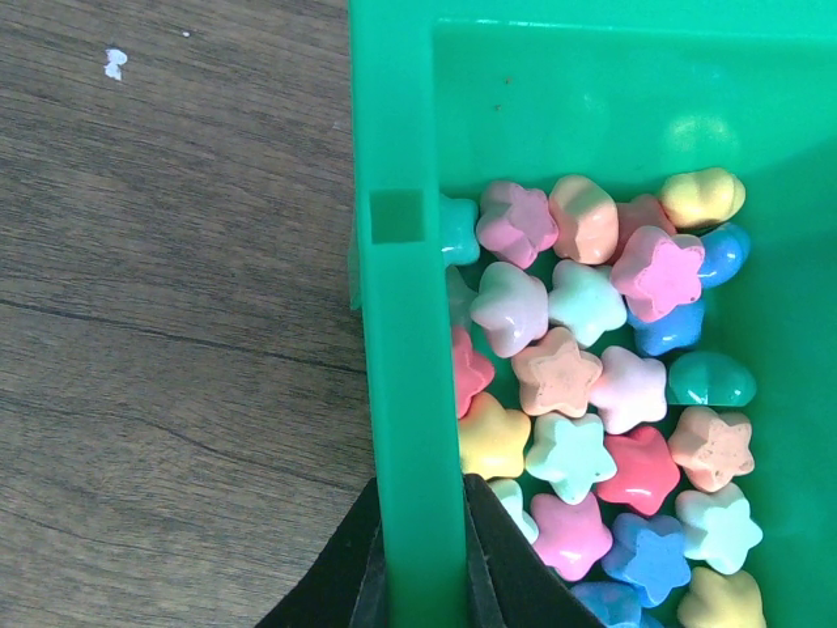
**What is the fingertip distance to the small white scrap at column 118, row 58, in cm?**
approx. 13.6 cm

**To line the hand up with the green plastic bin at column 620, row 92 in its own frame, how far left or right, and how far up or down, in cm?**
right: 3.9 cm, then up: 7.0 cm

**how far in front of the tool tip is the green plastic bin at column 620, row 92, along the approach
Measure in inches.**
approx. 1.6 in

